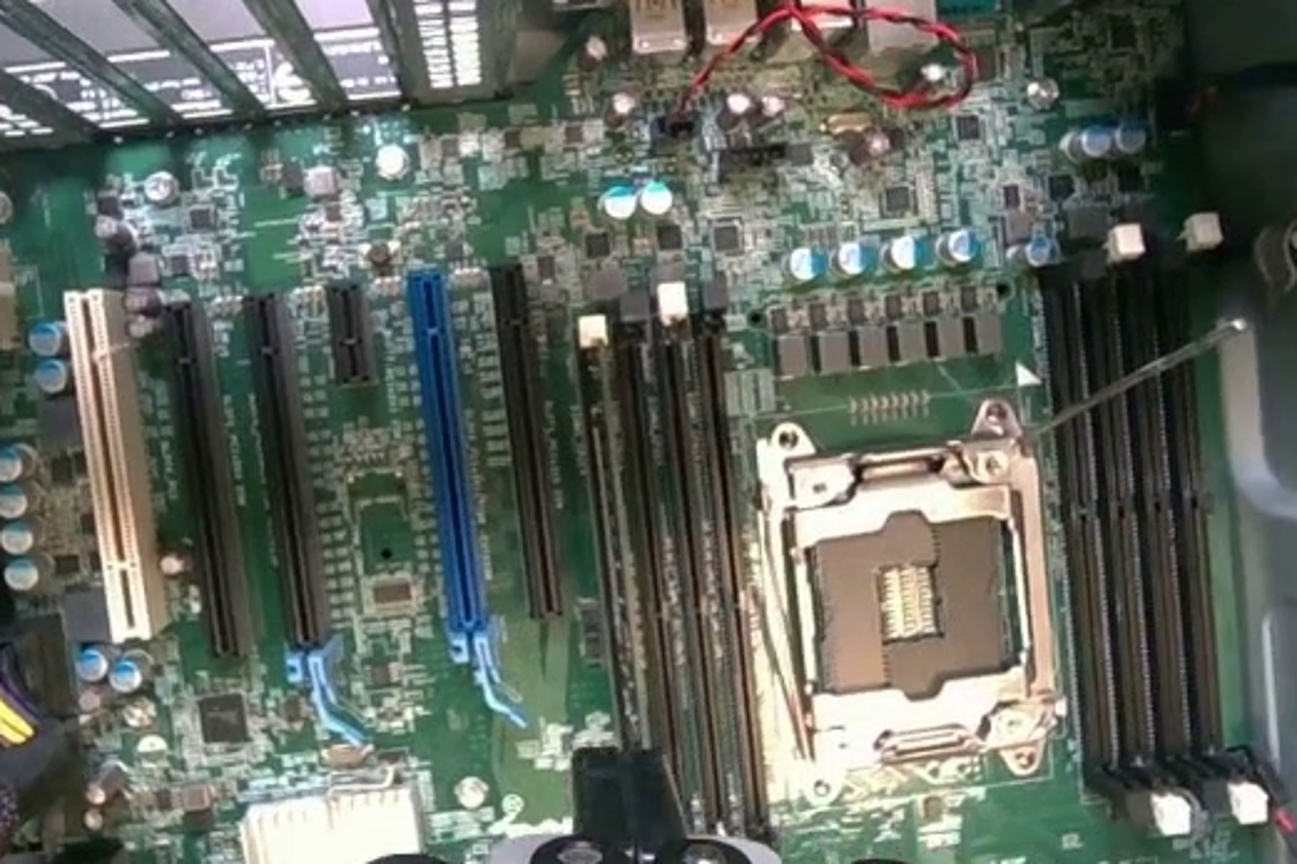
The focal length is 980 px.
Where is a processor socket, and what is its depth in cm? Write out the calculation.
Location: (904, 556)
Edges: (894, 451), (919, 757)
Apparent span = sqrt((919 - 894)^2 + (757 - 451)^2) = 307 px
True span: about 8.2 cm
Distance = focal length * true span / apparent span = 980 * 8.2 / 307 = 26.2 cm
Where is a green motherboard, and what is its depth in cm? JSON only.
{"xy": [611, 210], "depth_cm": 24.5}
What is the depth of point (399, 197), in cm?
25.1
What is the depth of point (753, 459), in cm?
25.8
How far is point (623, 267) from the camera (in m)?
0.25
